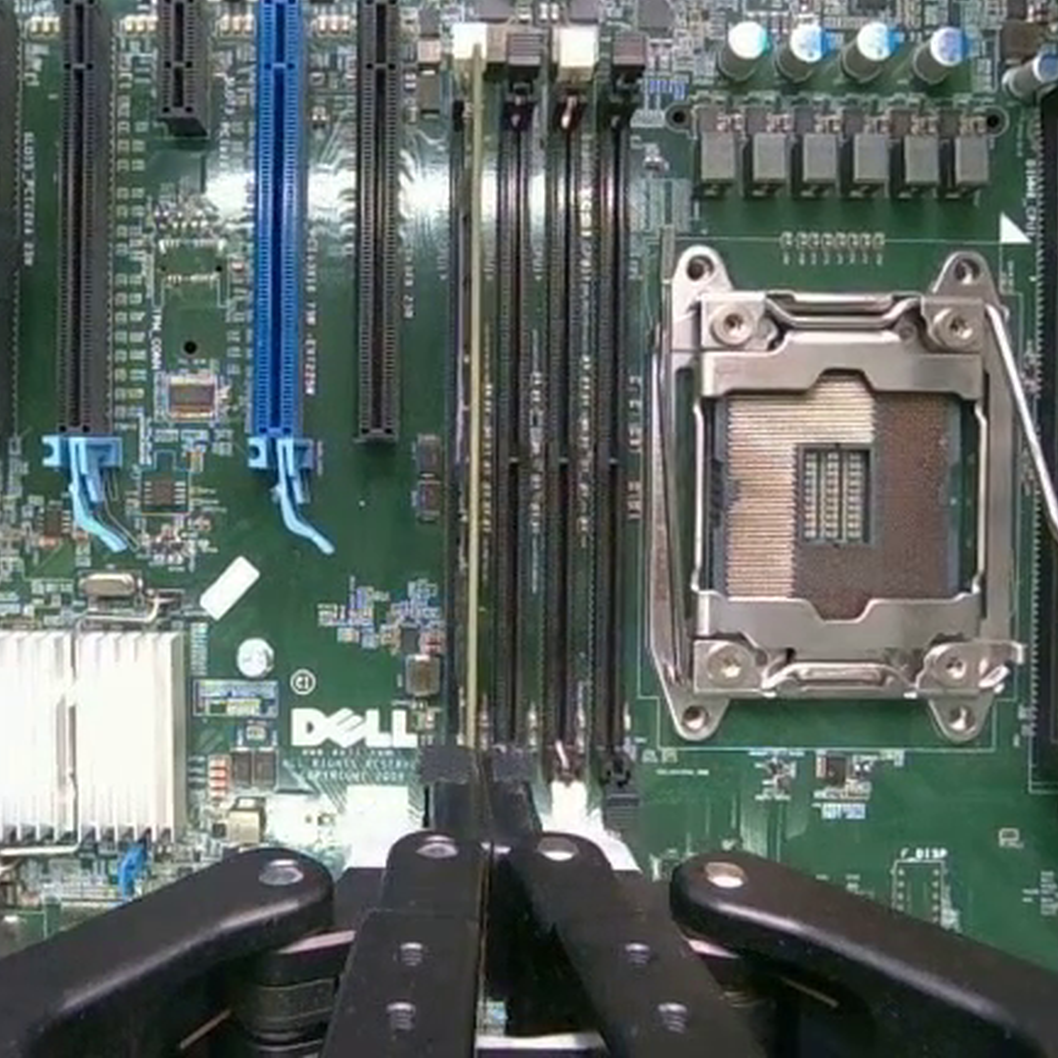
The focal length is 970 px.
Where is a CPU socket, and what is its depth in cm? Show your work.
Location: (831, 482)
Endpoints: (832, 696), (835, 293)
Apparent span = √((835 - 832)² + (696 - 293)²) = 403 px
Physical span ≈ 8.3 cm
Distance = focal length · physical span / apparent span = 970 · 8.3 / 403 = 20.0 cm
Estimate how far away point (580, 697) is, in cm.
20.1
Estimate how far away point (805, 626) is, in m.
0.197
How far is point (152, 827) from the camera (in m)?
0.197
